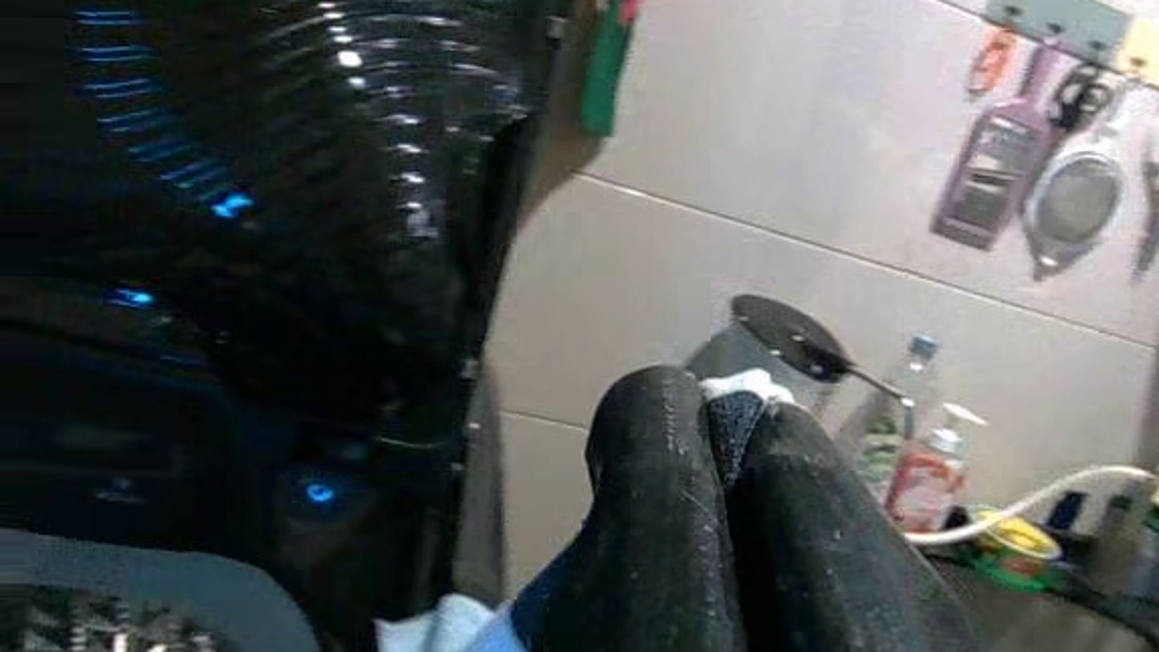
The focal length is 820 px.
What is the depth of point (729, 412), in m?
0.091
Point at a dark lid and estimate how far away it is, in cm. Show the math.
Position in the image: (788, 332)
Edge pixels: (736, 298), (843, 370)
Size in pixels = √((843 − 736)² + (370 − 298)²) = 129 px
Physical size ≈ 12.8 cm
Depth = focal length × physical size / size in pixels = 820 × 12.8 / 129 = 81.4 cm
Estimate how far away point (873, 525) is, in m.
0.069
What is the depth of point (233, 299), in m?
0.436
